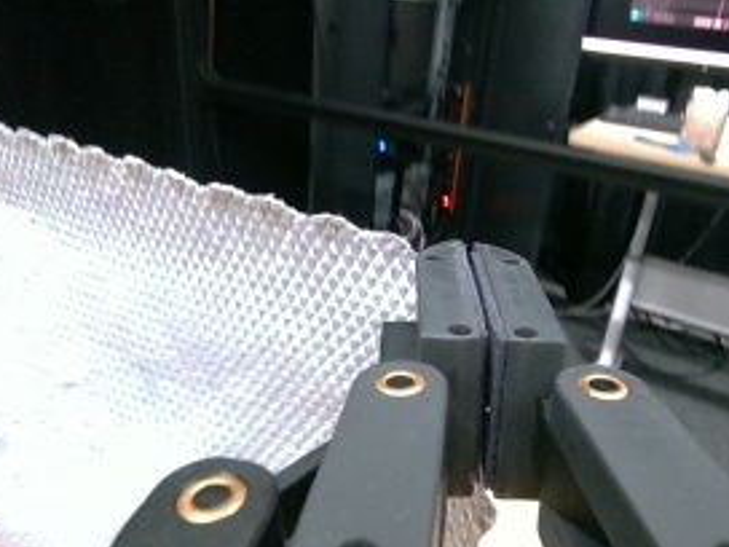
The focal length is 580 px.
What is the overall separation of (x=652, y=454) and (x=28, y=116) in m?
1.410

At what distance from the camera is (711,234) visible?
1.630 m

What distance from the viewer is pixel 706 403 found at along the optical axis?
1.520 meters

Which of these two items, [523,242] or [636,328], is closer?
[523,242]

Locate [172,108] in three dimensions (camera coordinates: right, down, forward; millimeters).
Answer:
(-444, -386, 1408)

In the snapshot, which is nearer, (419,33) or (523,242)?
(523,242)

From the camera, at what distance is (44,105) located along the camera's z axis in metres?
1.248

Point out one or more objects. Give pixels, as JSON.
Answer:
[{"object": "cloth", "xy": [119, 355]}]

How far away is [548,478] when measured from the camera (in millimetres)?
77

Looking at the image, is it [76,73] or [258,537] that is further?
[76,73]

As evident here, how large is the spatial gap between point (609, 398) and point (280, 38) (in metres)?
1.607

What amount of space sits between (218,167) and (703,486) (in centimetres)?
156.1

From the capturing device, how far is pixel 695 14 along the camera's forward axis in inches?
47.64

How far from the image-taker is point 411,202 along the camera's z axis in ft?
6.404

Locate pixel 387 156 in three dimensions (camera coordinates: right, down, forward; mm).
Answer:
(76, -368, 1841)

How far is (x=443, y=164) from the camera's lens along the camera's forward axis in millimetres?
2010

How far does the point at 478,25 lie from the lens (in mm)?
1828
